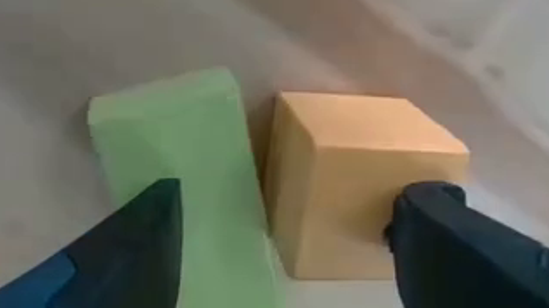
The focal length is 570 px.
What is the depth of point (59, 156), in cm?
12.2
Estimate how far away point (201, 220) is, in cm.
11.7
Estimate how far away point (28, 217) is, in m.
0.13
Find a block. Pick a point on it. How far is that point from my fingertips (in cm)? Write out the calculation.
Where the fingertips would meet: at (293, 201), depth ≈ 10.9 cm
Block: at (359, 146), depth ≈ 10.0 cm
Ahead = object depth − fingertip depth = 10.0 − 10.9 = -0.9 cm
Right of the fingertips ≈ 1.1 cm
Down from the fingertips ≈ -1.1 cm
Total distance = √(ahead² + right² + down²) = √((-0.9)² + 1.1² + (-1.1)²) = 1.8 cm
